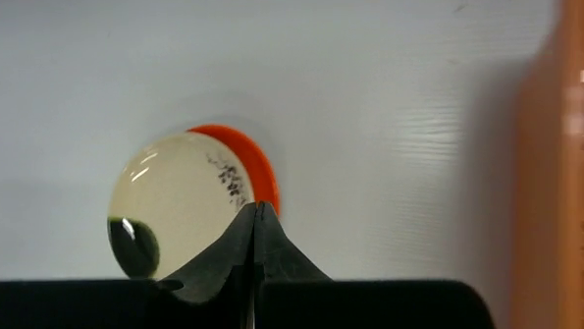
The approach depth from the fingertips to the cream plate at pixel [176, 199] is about 0.137 m.
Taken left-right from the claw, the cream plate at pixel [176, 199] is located 0.088 m to the left.
